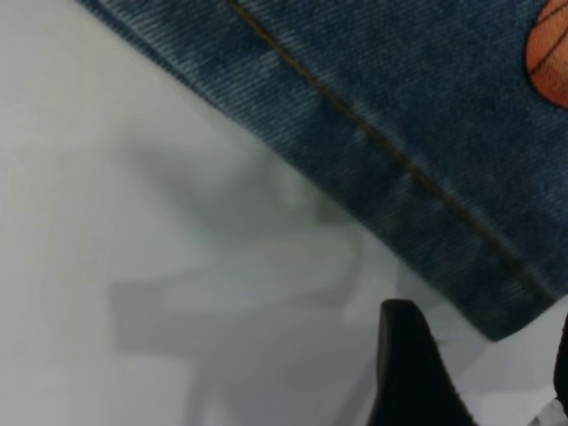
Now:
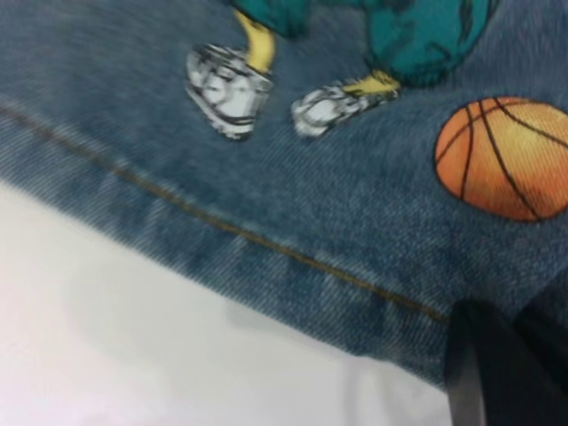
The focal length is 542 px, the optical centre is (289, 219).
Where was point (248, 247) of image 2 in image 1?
[278, 71]
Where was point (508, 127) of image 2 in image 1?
out of view
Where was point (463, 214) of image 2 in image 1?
[522, 93]
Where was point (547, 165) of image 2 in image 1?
out of view
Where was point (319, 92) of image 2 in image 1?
out of view
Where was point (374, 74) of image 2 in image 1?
out of view
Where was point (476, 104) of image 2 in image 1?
out of view
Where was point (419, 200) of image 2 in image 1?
[481, 65]
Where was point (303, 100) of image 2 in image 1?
out of view
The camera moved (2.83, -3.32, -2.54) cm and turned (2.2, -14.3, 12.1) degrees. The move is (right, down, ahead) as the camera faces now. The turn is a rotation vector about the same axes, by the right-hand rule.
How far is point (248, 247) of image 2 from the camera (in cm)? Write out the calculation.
Match in image 1: (278, 71)
Lens distortion: small
With the camera's turn undone = (278, 71) rotated by (-2.2, 14.3, -12.1) degrees = (384, 82)
Disparity in y = 82 − 247 = -165 px
Pixels from centre = 82 − 219 = -137 px
Depth = (focal length × move down − pixels from centre × move ahead) / disparity = (542 × (-3.32) − (-137) × (-2.54)) / (-165) = (-1799.44 − 347.98) / (-165) = -2147.42 / (-165) = 13.0 cm
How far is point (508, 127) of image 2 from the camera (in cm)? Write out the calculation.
Match in image 1: out of view, so can't triangulate
Depth by eye ≈ 12.0 cm
